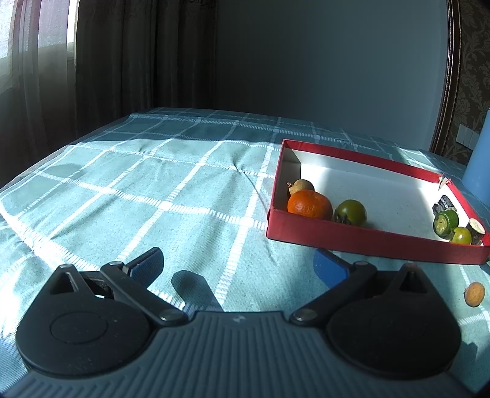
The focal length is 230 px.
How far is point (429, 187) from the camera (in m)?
0.300
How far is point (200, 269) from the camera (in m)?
0.169
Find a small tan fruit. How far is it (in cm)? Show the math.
Pixel: (300, 184)
Edges: (288, 188), (312, 183)
Apparent span = √((312 - 288)² + (188 - 183)²) = 25 px
Physical span ≈ 2.7 cm
Distance = focal length · physical span / apparent span = 230 · 2.7 / 25 = 24.8 cm
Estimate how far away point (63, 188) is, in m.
0.245
